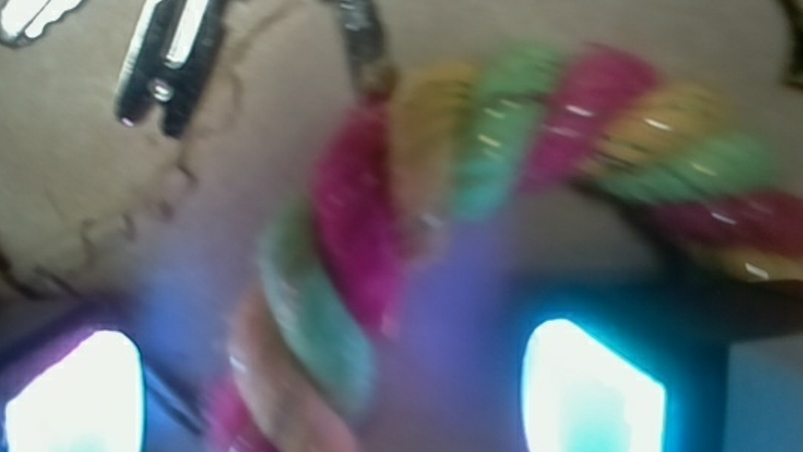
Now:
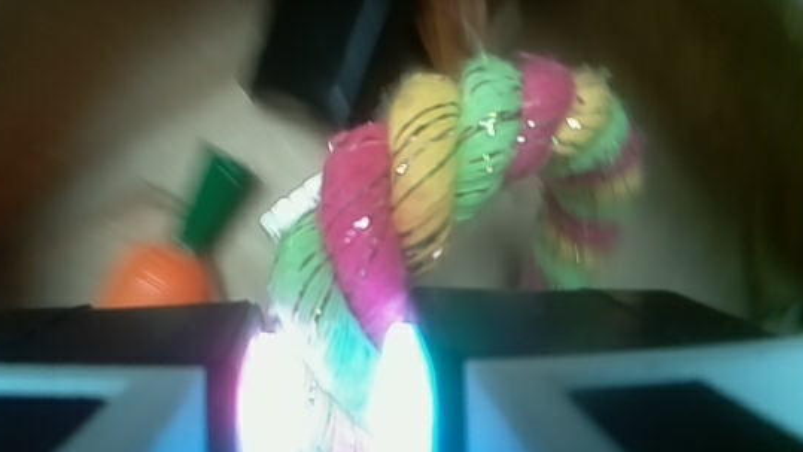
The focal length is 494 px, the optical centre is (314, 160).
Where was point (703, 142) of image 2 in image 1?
out of view
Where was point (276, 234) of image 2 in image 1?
[41, 55]
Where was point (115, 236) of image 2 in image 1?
out of view
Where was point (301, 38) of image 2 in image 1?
out of view
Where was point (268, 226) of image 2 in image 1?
[15, 39]
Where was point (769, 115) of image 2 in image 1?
out of view
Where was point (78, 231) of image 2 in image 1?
out of view
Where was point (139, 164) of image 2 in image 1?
out of view
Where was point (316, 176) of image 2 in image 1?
out of view
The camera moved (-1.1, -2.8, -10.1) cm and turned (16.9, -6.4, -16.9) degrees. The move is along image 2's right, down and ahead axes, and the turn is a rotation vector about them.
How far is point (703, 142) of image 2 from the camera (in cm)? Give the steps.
Match in image 1: out of view, so can't triangulate
Depth ~ 15.4 cm
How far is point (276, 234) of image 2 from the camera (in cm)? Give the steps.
Match in image 1: (41, 55)
Lens distortion: small
Without the rotation = (41, 55) rotated by (-16.9, 6.4, 16.9) degrees = (135, 141)
Parallax in x = 135 - 276 = -141 px
Pixels from centre = 135 - 314 = -179 px
Depth = (focal length * move right - pixels from centre * move ahead) / parallax = (494 * (-1.1) - (-179) * (-10.1)) / (-141) = (-543.4 - 1807.9) / (-141) = -2351.3 / (-141) = 16.7 cm
